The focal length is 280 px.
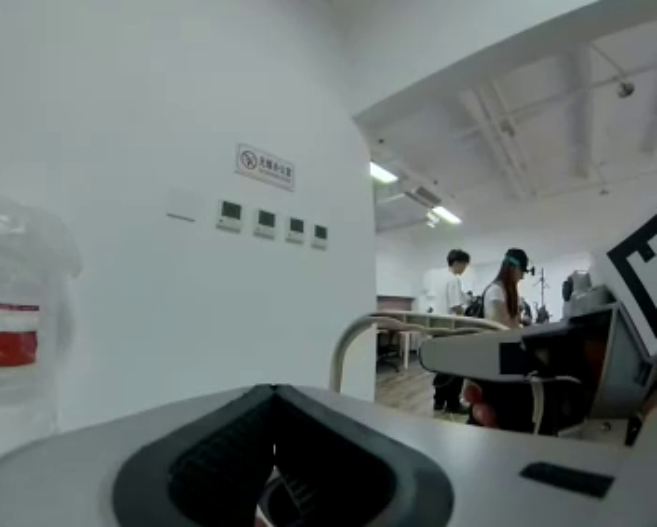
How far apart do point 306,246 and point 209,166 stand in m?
0.453

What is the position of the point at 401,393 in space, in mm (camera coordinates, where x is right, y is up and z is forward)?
(1011, -1741, 3670)

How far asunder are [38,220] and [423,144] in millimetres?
4405

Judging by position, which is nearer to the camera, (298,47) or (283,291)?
(283,291)

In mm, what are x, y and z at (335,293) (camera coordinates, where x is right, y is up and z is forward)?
(32, -121, 1147)

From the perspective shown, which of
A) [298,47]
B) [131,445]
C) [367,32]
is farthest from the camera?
[367,32]

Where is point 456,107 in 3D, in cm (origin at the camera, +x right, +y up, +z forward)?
(162.7, 185.7, 311.2)

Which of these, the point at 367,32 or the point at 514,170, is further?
the point at 514,170

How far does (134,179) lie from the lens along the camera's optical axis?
0.605 meters

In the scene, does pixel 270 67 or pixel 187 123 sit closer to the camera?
pixel 187 123

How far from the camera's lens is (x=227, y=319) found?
781 millimetres

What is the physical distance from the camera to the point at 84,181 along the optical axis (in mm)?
508

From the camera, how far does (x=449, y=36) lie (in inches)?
41.36

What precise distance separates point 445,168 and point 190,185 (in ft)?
15.536

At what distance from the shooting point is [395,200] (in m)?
4.942

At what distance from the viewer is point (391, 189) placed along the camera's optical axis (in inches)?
187.09

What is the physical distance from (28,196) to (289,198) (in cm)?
80.8

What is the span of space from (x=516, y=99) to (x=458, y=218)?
3146mm

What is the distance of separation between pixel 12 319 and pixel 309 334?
879 millimetres

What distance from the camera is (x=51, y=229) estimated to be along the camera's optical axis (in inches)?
12.36

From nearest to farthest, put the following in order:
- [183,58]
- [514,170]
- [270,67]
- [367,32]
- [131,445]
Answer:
[131,445], [183,58], [270,67], [367,32], [514,170]

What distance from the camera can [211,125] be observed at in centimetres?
78.9

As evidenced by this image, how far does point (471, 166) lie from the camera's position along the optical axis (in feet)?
14.742
